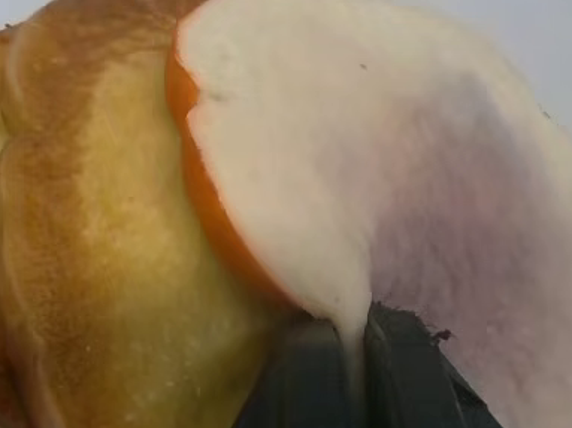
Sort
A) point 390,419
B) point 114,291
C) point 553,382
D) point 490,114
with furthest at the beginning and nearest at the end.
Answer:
1. point 490,114
2. point 553,382
3. point 114,291
4. point 390,419

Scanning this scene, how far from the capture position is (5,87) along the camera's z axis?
105mm

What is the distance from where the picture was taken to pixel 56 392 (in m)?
0.08

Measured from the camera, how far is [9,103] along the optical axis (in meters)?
0.10

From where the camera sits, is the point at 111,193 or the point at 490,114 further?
the point at 490,114

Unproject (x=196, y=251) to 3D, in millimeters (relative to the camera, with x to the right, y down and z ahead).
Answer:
(-14, 6, 92)

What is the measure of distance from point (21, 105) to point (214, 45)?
3.4 cm

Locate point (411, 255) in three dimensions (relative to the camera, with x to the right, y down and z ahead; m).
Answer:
(0.023, 0.008, 0.108)

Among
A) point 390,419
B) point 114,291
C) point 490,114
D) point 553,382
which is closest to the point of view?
point 390,419

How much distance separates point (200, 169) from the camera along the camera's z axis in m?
0.10

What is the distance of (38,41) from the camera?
0.11 meters

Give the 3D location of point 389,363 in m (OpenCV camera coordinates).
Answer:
(0.013, 0.019, 0.073)

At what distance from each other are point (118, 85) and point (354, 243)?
1.90 inches

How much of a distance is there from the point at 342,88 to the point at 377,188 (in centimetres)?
2.0

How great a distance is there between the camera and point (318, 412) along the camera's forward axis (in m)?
0.07

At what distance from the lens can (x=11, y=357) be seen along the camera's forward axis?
0.267 feet

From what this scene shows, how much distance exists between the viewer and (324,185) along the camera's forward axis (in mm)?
103

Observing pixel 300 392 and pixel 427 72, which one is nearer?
pixel 300 392

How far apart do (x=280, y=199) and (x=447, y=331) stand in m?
0.04

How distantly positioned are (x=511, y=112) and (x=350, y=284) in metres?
0.07

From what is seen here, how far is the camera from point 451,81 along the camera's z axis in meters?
0.13

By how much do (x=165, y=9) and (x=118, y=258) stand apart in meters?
0.05

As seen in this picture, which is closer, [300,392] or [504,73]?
[300,392]
